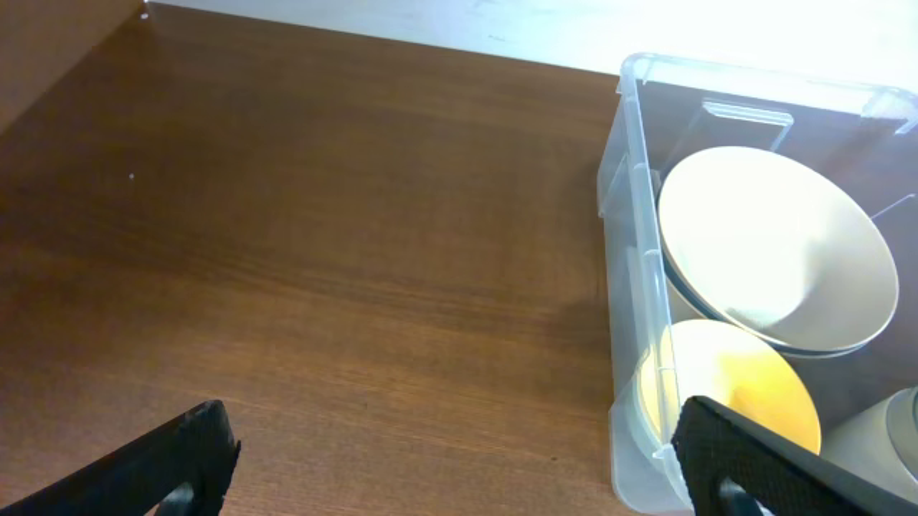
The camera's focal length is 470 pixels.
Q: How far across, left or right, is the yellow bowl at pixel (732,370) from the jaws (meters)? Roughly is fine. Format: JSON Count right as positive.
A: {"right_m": 0.20}
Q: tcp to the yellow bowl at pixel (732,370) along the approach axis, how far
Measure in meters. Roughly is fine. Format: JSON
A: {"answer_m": 0.20}
